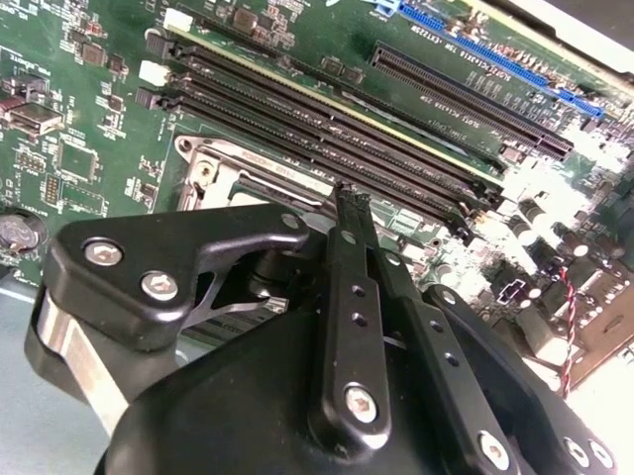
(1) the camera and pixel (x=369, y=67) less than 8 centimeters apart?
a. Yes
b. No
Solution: b. No
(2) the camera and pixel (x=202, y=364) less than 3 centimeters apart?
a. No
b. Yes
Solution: a. No
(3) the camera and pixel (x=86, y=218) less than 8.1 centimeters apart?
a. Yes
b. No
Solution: b. No
